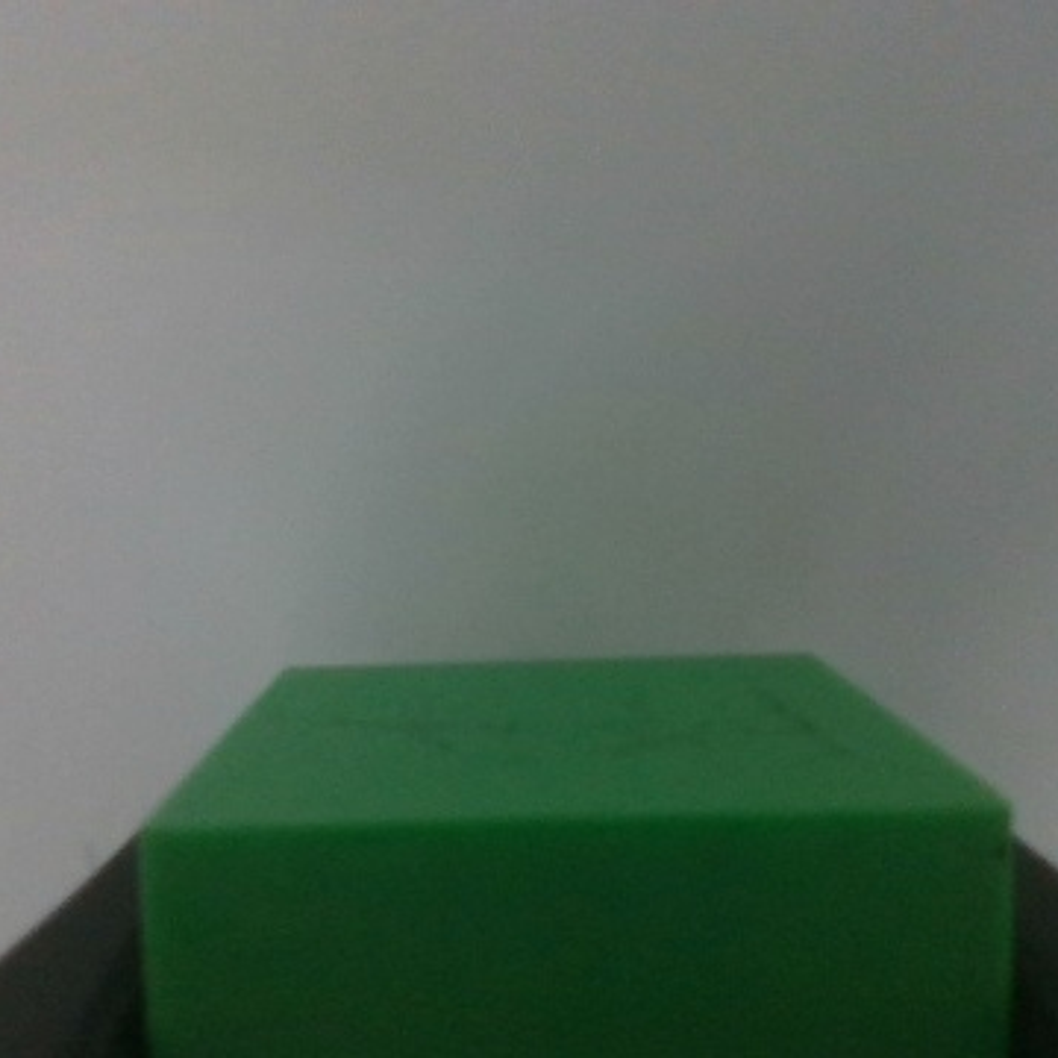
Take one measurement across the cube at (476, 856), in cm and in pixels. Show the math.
Real span ≈ 5.7 cm
Edge pixels: (142, 856), (1012, 856)
Span in the image = 1012 − 142 = 870 px
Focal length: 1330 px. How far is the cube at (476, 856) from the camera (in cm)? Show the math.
Distance from the camera = focal length × real span / span in the image = 1330 × 5.7 / 870 = 8.7 cm
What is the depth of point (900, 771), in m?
0.100
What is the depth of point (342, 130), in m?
0.149
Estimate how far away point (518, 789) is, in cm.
9.3
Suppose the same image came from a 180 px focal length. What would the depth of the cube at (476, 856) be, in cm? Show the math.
Distance from the camera = focal length × real span / span in the image = 180 × 5.7 / 870 = 1.2 cm
